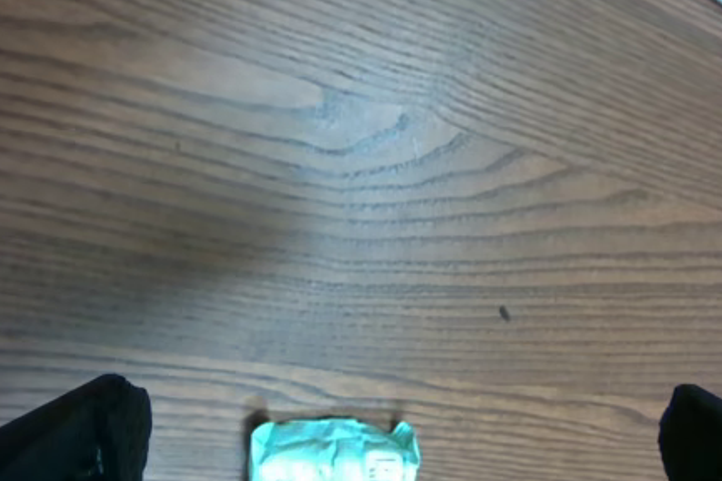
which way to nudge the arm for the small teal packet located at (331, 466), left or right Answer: Left
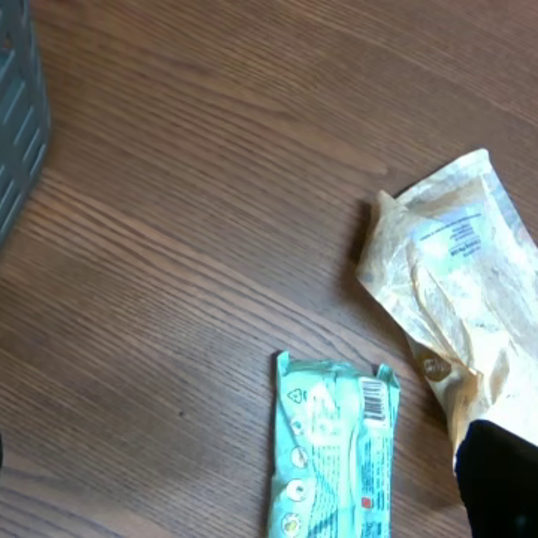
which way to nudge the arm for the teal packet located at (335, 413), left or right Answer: Right
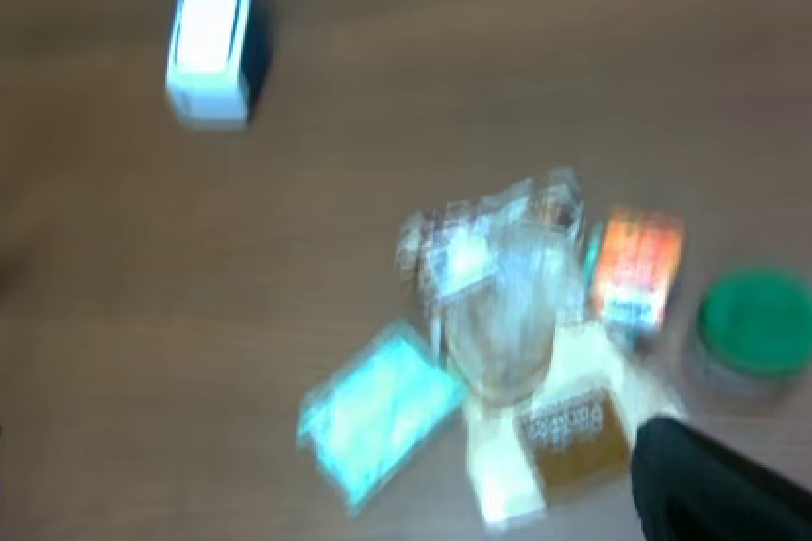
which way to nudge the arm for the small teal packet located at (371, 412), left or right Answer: Right
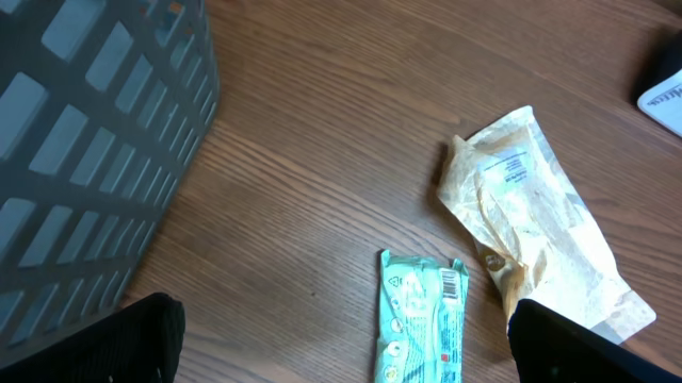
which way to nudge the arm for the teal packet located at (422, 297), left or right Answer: Right
